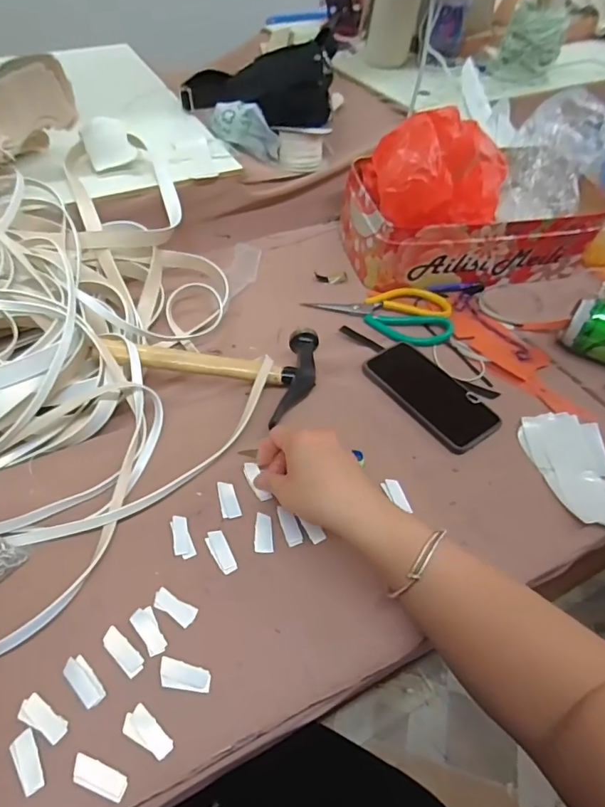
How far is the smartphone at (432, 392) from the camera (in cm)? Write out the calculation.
Edge pixels: (382, 351), (482, 441)
Real span across the view ≈ 15.4 cm
Span in the image = √((482 - 382)² + (441 - 351)²) = 135 px
Focal length ≈ 490 px
Distance = focal length · real span / span in the image = 490 · 15.4 / 135 = 55.9 cm
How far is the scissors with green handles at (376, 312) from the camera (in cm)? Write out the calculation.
Edge pixels: (307, 303), (446, 342)
Real span across the view ≈ 19.1 cm
Span in the image = √((446 - 307)² + (342 - 303)²) = 144 px
Distance = focal length · real span / span in the image = 490 · 19.1 / 144 = 65.0 cm
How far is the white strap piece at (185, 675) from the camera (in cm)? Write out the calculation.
Edge pixels: (159, 671), (211, 680)
Real span across the view ≈ 3.9 cm
Span in the image = √((211 - 159)² + (680 - 671)²) = 53 px
Distance = focal length · real span / span in the image = 490 · 3.9 / 53 = 36.1 cm
